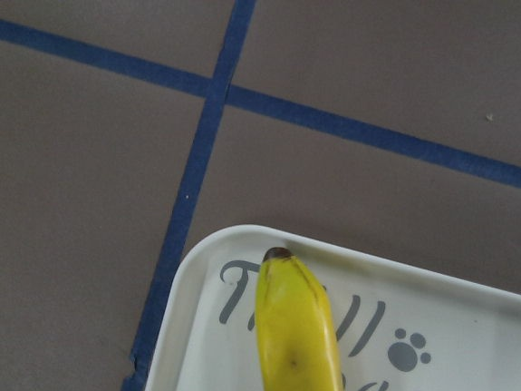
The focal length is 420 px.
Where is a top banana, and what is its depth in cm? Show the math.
Pixel: (296, 337)
Edge pixels: (259, 347), (335, 338)
Size in the image = √((335 - 259)² + (347 - 338)²) = 77 px
Actual size ≈ 3.0 cm
Distance from the camera = focal length × actual size / size in the image = 420 × 3.0 / 77 = 16.4 cm
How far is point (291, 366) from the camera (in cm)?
16.2
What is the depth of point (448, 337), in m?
0.19
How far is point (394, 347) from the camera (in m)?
0.19
